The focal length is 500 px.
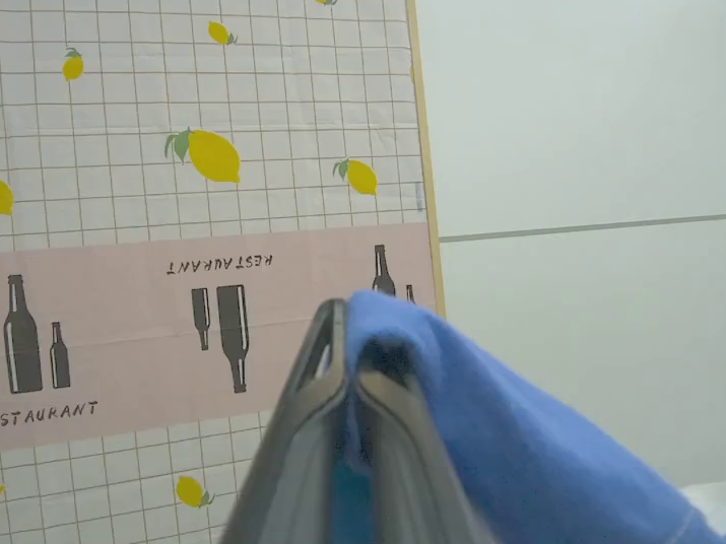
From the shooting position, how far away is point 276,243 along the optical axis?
0.857 m

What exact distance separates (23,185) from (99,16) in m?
0.300

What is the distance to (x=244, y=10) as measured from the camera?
85.3 cm

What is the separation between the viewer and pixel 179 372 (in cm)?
79.6

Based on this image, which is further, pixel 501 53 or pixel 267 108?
pixel 501 53

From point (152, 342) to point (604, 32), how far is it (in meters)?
1.345

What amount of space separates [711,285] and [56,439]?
1.610 meters

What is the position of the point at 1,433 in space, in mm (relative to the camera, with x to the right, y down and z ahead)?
(-551, 247, 708)

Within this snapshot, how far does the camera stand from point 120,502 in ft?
2.486

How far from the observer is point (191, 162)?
2.676 feet

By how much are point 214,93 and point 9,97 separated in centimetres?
31.4

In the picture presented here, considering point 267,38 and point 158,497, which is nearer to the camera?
point 158,497

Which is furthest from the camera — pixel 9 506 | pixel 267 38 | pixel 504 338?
pixel 504 338

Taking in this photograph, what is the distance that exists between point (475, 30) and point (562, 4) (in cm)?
27.6

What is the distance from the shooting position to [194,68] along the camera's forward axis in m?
0.822

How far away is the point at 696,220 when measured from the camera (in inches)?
55.64

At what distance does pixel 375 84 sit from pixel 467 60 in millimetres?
384

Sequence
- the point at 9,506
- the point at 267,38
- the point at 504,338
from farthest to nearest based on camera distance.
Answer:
the point at 504,338
the point at 267,38
the point at 9,506

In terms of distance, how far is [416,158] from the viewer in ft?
3.111

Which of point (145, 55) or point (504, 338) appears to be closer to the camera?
point (145, 55)

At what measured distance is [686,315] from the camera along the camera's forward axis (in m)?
1.384

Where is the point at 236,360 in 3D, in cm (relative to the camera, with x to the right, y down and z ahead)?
(-21.6, 14.9, 82.7)

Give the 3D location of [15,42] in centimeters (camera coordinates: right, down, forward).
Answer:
(-54.3, -36.1, 73.4)
